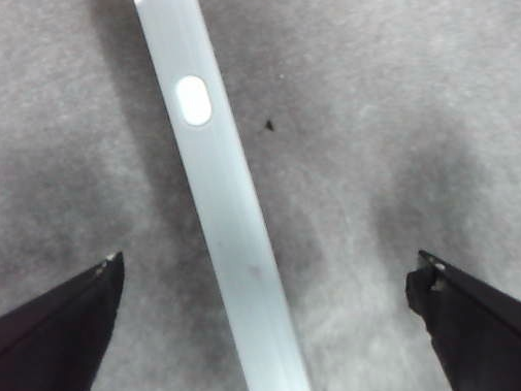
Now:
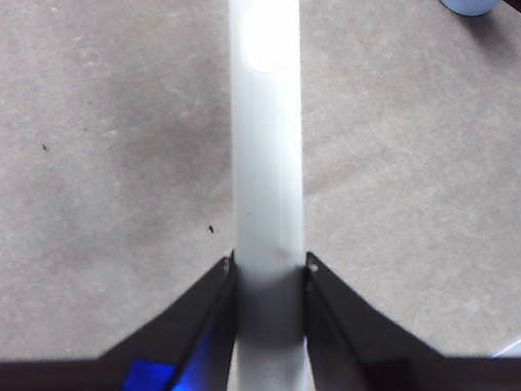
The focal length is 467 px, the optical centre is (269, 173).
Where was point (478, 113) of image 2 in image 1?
out of view
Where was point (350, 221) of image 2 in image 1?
out of view
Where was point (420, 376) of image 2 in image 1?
on the gripper
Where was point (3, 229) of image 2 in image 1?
out of view
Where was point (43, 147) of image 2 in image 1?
out of view
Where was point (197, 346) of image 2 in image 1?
on the gripper
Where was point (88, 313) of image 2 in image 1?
out of view
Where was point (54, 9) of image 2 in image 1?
out of view
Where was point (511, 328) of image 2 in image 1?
out of view
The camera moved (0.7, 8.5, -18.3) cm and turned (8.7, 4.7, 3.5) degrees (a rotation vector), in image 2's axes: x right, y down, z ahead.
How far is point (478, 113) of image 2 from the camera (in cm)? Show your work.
In image 1: out of view, so can't triangulate
Depth ≈ 36.0 cm
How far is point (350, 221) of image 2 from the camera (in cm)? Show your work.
In image 1: out of view, so can't triangulate
Depth ≈ 32.4 cm
